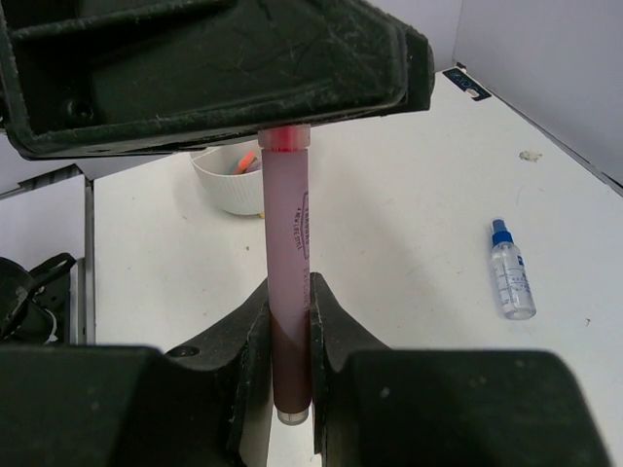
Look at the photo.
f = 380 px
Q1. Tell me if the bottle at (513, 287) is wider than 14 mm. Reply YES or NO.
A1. YES

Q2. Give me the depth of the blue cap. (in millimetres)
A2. roughly 464 mm

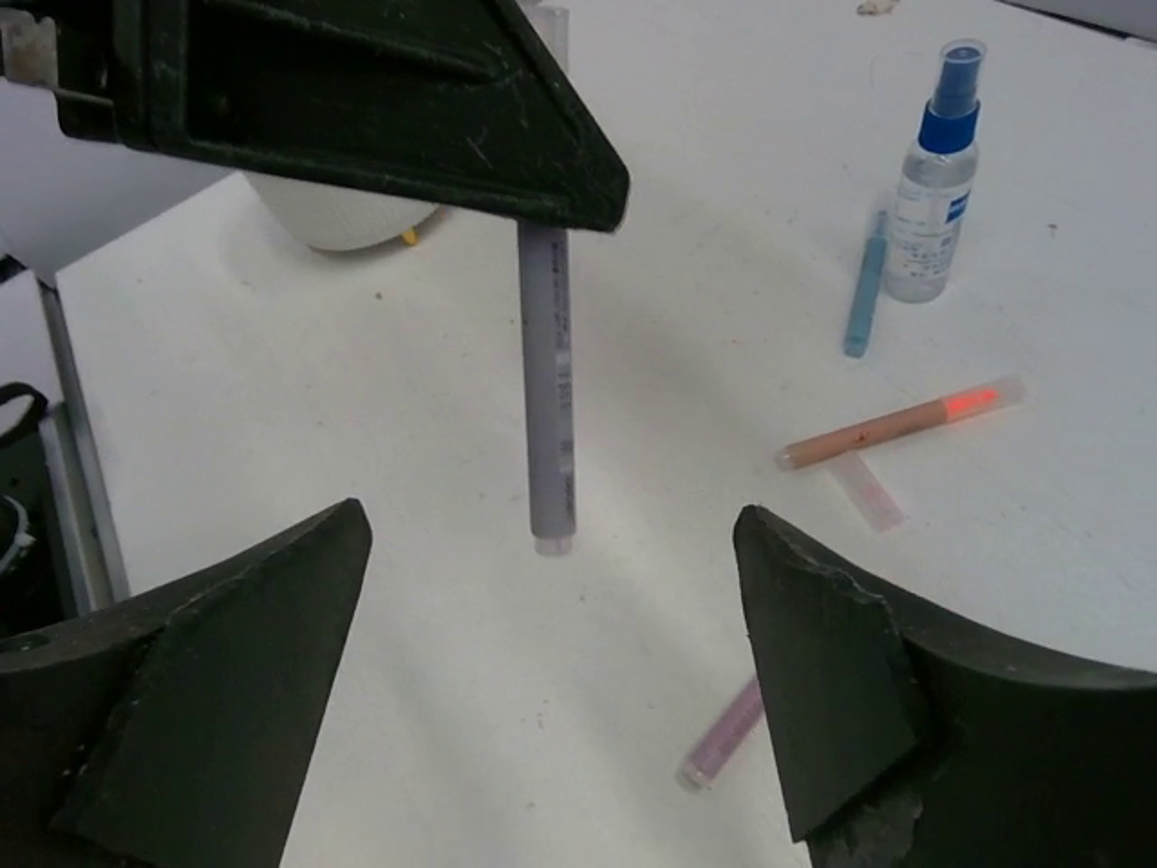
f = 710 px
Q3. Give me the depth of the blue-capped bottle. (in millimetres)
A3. roughly 323 mm

